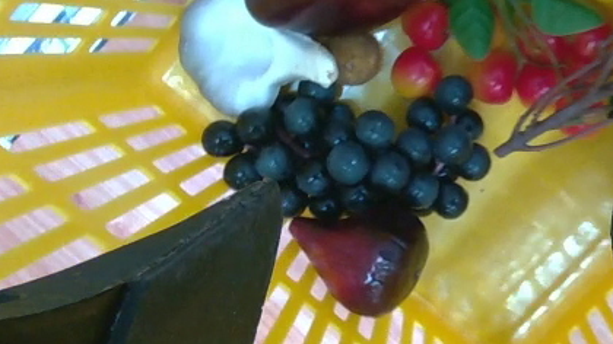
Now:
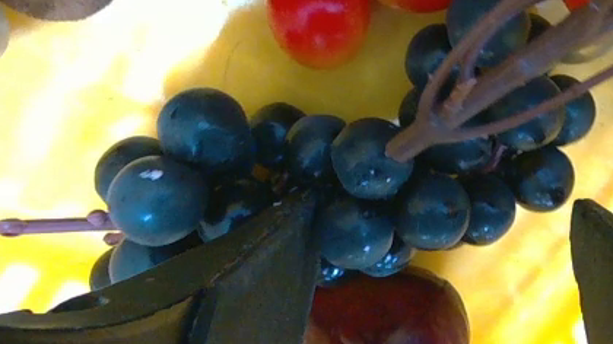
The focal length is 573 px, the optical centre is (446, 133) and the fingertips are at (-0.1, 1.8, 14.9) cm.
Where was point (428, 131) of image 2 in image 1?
[513, 143]
